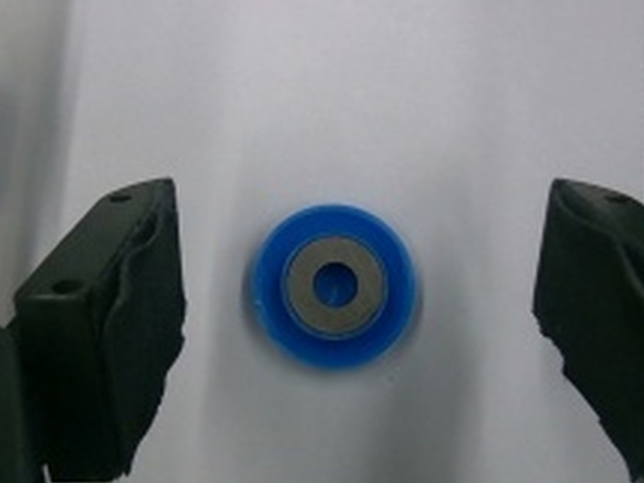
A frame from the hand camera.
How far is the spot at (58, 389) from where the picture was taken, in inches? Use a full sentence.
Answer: The spot at (58, 389) has a depth from the camera of 2.8 inches.
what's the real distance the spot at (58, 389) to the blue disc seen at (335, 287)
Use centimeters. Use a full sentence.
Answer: The spot at (58, 389) and the blue disc seen at (335, 287) sit about 5.7 centimeters from each other.
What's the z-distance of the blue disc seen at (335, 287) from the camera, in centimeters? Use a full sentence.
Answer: Relative to the camera, the blue disc seen at (335, 287) sits at a depth of 11.8 centimeters.
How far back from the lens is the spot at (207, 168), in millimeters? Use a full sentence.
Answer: The distance between the lens and the spot at (207, 168) is 125 millimeters.
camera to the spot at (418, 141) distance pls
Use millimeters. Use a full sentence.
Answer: Relative to the camera, the spot at (418, 141) sits at a depth of 129 millimeters.
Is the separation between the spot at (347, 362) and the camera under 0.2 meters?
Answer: yep
